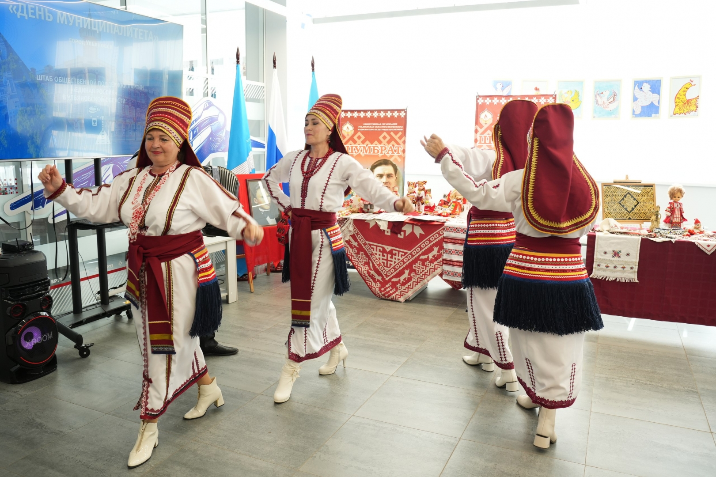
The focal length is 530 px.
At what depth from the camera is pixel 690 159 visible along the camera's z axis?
20.4 feet

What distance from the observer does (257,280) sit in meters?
5.58

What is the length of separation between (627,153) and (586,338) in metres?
3.46

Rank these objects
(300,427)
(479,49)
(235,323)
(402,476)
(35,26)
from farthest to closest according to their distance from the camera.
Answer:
(479,49)
(235,323)
(35,26)
(300,427)
(402,476)

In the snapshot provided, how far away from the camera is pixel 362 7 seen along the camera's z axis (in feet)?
24.3

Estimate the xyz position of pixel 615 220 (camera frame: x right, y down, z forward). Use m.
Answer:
(2.03, -0.14, 4.20)

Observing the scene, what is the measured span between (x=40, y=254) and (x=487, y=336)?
2770mm

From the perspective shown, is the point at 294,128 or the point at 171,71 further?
the point at 294,128

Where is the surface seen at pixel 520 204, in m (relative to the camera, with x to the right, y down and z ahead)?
(0.72, -0.15, 2.35)

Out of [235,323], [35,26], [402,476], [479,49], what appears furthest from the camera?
[479,49]

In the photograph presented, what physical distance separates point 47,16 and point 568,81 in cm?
554

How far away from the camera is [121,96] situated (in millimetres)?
3930

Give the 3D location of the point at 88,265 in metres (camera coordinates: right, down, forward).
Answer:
(-2.37, 0.24, 4.68)

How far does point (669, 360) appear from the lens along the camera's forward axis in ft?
11.7

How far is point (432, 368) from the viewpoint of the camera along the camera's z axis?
340 cm

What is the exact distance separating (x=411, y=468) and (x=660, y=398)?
163 centimetres

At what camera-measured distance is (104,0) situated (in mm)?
4543

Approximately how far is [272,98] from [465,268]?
12.9 feet

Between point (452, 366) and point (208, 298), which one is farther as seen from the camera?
point (452, 366)

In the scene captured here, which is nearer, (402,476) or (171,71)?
(402,476)

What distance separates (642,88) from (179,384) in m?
6.14

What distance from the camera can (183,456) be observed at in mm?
2389

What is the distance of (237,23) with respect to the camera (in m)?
6.39
